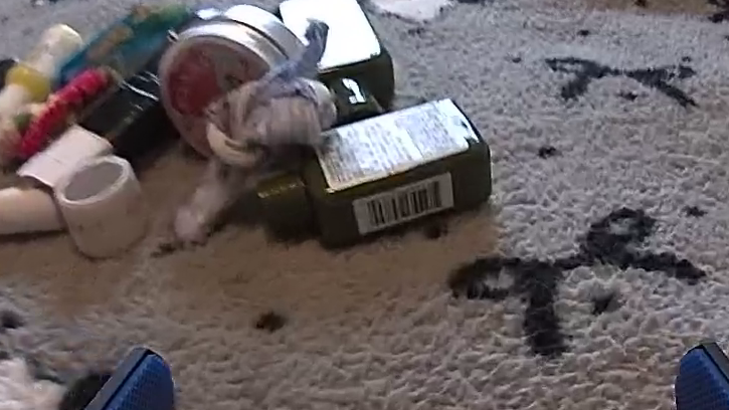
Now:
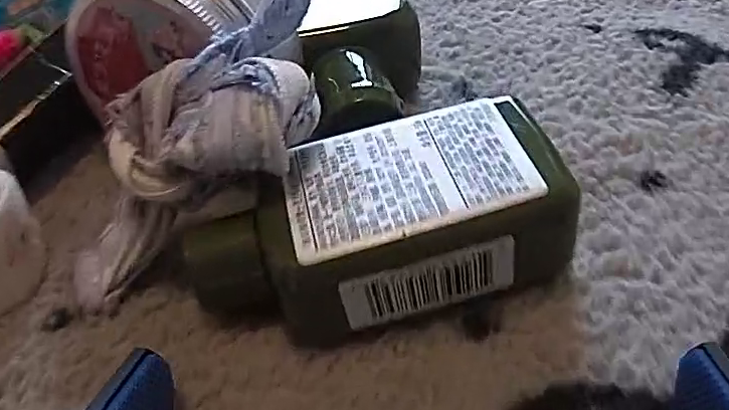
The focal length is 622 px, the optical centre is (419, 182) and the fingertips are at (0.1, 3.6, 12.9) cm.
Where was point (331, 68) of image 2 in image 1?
[336, 91]
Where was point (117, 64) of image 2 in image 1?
[199, 89]
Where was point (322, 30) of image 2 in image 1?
[331, 68]
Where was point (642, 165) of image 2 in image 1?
[540, 143]
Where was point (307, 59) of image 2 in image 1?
[325, 84]
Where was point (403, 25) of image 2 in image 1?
[382, 64]
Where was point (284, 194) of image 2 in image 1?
[318, 157]
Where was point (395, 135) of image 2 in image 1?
[381, 123]
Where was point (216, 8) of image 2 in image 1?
[268, 51]
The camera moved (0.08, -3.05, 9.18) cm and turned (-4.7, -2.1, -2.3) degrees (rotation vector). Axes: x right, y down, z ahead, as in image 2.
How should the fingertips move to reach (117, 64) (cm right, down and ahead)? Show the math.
Match in image 1: (199, 89)
Lens distortion: too large to triangulate
Depth by eye ≈ 15.2 cm
Right of the camera ≈ -8.2 cm
Down from the camera ≈ -3.2 cm
From the fingertips = (right, down, depth) - fingertips = (-8.2, -3.2, 15.2) - (0.1, 3.6, 12.9) = (-8.3, -6.8, 2.3) cm
Is that point where the fingertips would close? no
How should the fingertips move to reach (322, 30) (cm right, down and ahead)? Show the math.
Match in image 1: (331, 68)
Lens distortion: small
With the camera's turn undone = (331, 68) rotated by (4.7, 2.1, 2.3) degrees = (358, 12)
Disparity in x = 358 - 322 = 36 px
Pixels from centre = 358 - 419 = -61 px
Depth = (focal length · move right - pixels from centre · move ahead) / disparity = (622 · 0.08 - (-61) · 9.18) / 36 = (49.76 - (-559.98)) / 36 = 609.74 / 36 = 16.9 cm
Right of the camera ≈ -2.7 cm
Down from the camera ≈ -4.3 cm
From the fingertips = (right, down, depth) - fingertips = (-2.7, -4.3, 16.9) - (0.1, 3.6, 12.9) = (-2.8, -7.9, 4.0) cm
Is that point where the fingertips would close? no
